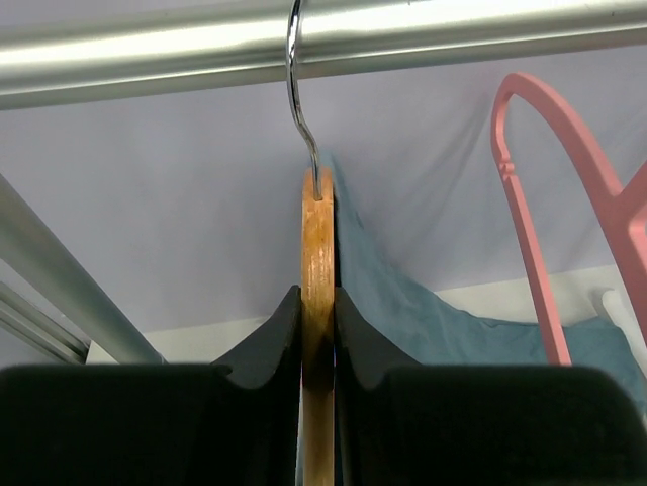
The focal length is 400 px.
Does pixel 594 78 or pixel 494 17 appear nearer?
pixel 494 17

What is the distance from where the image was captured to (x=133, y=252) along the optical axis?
0.467 m

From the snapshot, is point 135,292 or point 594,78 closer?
point 594,78

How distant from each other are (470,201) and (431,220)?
2.00 inches

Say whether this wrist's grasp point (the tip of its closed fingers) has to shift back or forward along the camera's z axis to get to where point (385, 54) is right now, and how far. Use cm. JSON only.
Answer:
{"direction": "back", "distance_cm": 4.8}

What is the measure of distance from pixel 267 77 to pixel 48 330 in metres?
0.605

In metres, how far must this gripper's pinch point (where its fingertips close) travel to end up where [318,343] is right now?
0.028

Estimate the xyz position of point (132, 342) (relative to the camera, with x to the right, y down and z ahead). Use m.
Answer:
(-0.111, 0.055, 0.226)

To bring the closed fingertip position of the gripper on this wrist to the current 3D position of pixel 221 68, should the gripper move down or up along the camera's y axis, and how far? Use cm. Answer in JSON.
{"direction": "up", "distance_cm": 6.6}

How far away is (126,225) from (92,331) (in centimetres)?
25.5

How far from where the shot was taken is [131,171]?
1.230ft

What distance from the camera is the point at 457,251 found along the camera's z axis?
55.2cm

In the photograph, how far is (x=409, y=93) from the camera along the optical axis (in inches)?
13.72

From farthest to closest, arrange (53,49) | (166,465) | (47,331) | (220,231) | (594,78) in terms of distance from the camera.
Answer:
(47,331), (220,231), (594,78), (53,49), (166,465)

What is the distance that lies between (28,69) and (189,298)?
0.493 meters

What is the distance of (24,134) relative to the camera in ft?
1.090

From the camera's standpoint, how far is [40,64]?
95mm

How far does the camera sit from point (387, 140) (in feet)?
1.265

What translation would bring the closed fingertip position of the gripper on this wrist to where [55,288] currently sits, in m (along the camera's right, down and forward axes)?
(-0.117, -0.001, 0.023)

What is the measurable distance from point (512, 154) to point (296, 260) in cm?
28.3

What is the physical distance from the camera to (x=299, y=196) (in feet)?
1.410

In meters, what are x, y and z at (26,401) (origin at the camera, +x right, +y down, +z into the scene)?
(-0.024, 0.013, 0.032)

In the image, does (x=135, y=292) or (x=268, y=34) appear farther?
(x=135, y=292)

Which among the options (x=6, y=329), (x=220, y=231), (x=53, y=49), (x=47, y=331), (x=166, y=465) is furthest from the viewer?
(x=47, y=331)

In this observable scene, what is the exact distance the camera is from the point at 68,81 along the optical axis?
3.83 inches

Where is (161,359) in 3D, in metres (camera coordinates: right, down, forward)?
(-0.109, 0.075, 0.261)
